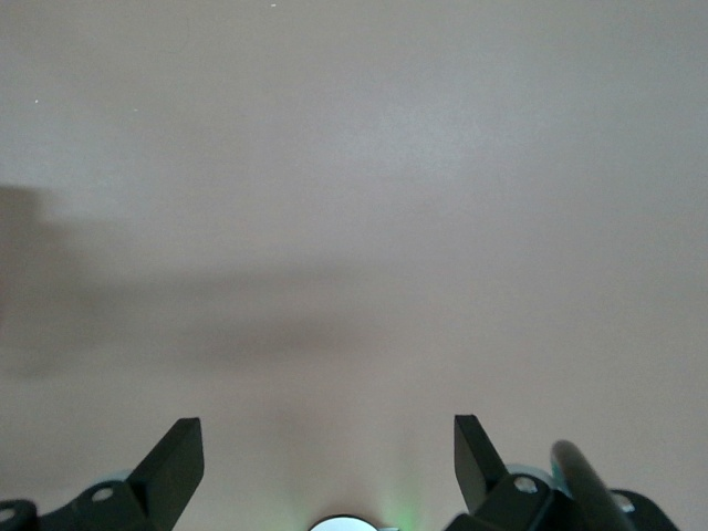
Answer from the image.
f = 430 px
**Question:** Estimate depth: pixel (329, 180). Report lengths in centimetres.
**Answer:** 61.4

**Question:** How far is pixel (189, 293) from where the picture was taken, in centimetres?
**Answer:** 64.1

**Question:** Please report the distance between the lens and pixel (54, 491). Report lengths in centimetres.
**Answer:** 69.4

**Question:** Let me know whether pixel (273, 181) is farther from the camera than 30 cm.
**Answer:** Yes

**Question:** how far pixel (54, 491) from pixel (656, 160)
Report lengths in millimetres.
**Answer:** 1060

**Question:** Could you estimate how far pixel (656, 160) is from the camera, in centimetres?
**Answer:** 60.3

